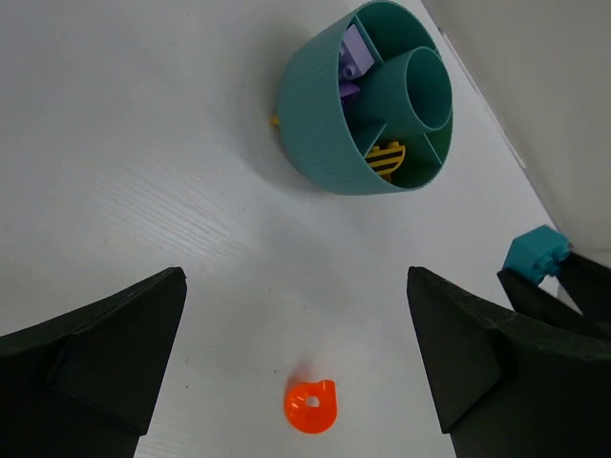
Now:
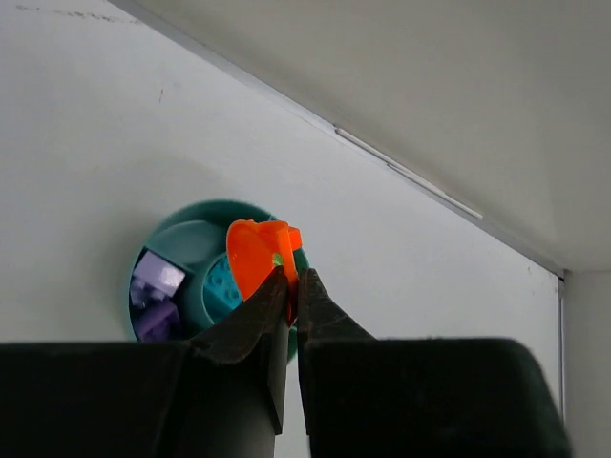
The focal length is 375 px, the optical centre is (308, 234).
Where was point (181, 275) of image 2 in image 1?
[372, 61]
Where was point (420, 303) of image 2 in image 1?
[475, 217]
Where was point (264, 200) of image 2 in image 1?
hidden
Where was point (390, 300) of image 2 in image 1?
[457, 202]
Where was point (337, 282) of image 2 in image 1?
hidden
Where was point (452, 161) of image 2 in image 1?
[530, 96]
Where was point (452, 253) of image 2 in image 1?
[503, 185]
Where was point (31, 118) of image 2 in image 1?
out of view
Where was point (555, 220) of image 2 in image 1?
[590, 183]
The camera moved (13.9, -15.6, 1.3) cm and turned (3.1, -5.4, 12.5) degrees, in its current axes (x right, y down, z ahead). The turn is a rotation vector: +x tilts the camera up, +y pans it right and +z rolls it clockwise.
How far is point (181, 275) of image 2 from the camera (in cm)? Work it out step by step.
Match in image 1: (372, 61)
Lens distortion: small
Corrected for the turn = (372, 61) rotated by (-3.1, 5.4, -12.5) degrees = (370, 69)
Shift in y = 69 - 275 = -206 px
Pixels from centre = 69 - 234 = -165 px
Depth = (focal length * move down - pixels from centre * move ahead) / shift = (375 * (-15.6) - (-165) * 1.3) / (-206) = (-5850 - (-214.5)) / (-206) = -5635.5 / (-206) = 27.4 cm
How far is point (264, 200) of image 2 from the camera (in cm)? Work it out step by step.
Match in image 1: hidden, so can't triangulate
Estimated depth ~ 42.3 cm
